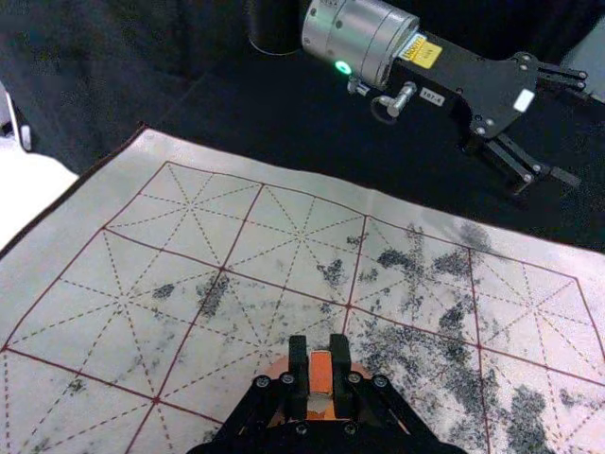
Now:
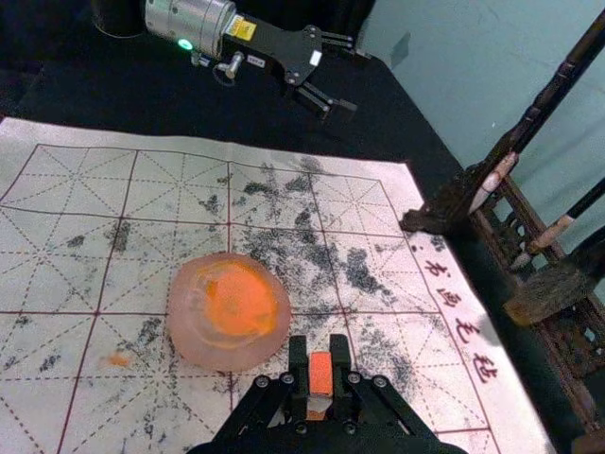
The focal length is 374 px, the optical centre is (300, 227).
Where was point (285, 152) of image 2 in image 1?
[442, 213]
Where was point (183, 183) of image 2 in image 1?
[305, 235]
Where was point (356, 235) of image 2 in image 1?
[531, 365]
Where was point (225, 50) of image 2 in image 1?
[392, 79]
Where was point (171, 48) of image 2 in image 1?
[327, 70]
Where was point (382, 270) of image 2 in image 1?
[570, 442]
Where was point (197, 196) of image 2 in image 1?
[317, 257]
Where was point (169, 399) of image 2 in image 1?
out of view
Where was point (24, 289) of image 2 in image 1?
[90, 344]
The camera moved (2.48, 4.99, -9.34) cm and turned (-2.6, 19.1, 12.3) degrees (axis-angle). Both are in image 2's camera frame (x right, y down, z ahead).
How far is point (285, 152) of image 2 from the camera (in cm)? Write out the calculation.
Same point in image 1: (442, 213)
Lens distortion: small
With the camera's turn undone = (442, 213) rotated by (2.6, -19.1, -12.3) degrees = (305, 182)
Disparity in y = 182 − 152 = 30 px
Pixels from centre = 182 − 227 = -45 px
Depth = (focal length × move down − pixels from centre × move ahead) / disparity = (374 × 4.99 − (-45) × (-9.34)) / 30 = (1866.26 − 420.3) / 30 = 1445.96 / 30 = 48.2 cm
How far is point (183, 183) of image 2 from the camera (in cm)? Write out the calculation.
Same point in image 1: (305, 235)
Lens distortion: small
With the camera's turn undone = (305, 235) rotated by (2.6, -19.1, -12.3) degrees = (177, 231)
Disparity in y = 231 − 183 = 48 px
Pixels from centre = 231 − 227 = 4 px
Depth = (focal length × move down − pixels from centre × move ahead) / disparity = (374 × 4.99 − 4 × (-9.34)) / 48 = (1866.26 − (-37.36)) / 48 = 1903.62 / 48 = 39.7 cm
